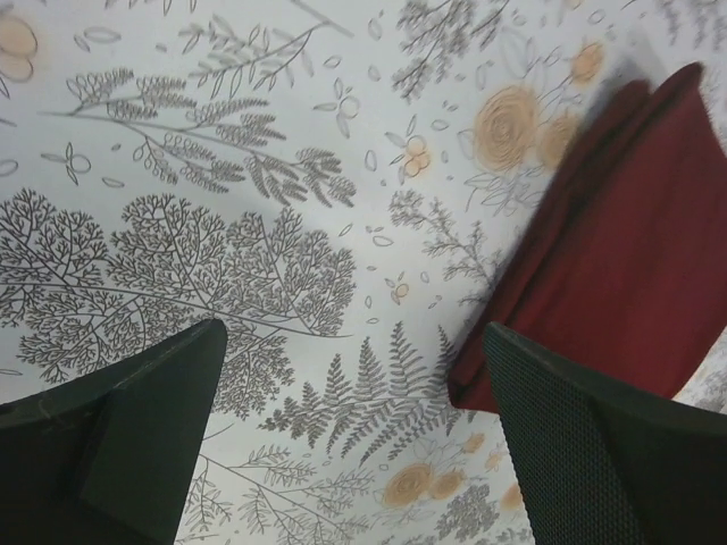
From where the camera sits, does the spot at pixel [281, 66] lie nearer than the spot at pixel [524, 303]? yes
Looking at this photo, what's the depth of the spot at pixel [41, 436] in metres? 0.064 meters
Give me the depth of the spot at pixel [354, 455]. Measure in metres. 0.266 meters
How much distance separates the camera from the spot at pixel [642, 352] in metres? 0.326 meters
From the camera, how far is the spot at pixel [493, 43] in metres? 0.190 meters
